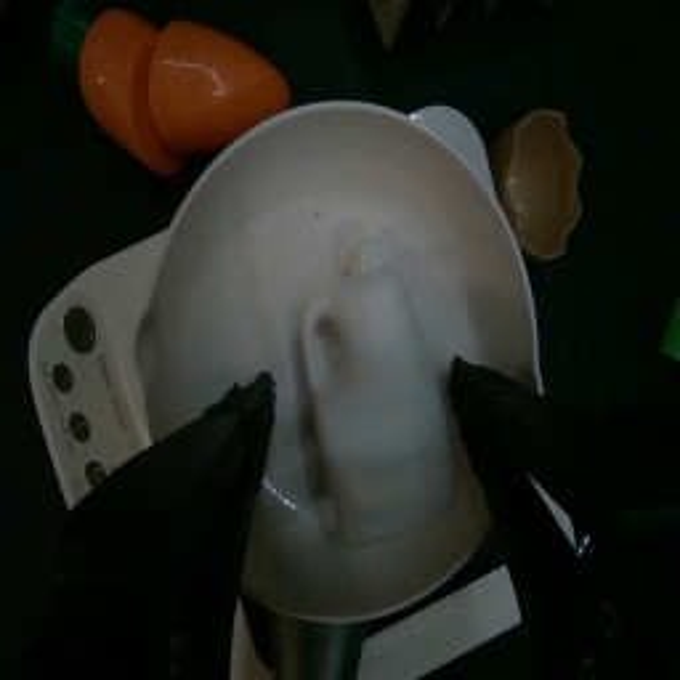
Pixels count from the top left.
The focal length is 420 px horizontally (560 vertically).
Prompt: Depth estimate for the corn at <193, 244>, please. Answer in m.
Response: I can't find the corn in this picture.

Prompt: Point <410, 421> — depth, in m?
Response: Roughly 0.126 m from the viewpoint.

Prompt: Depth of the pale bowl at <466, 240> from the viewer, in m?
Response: The depth is 0.132 m.

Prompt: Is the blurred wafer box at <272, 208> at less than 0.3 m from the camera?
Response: I don't see a blurred wafer box.

